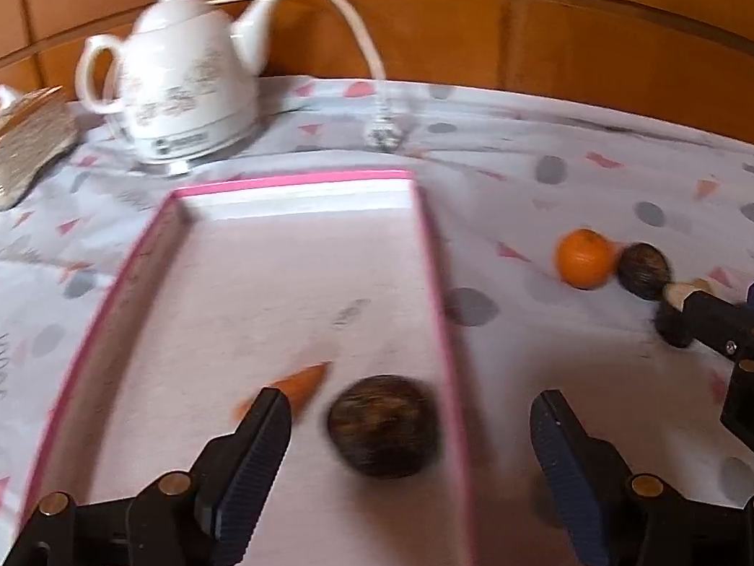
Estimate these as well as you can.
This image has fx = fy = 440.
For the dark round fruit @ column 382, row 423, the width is 45 millimeters.
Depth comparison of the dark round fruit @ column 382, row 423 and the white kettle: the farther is the white kettle.
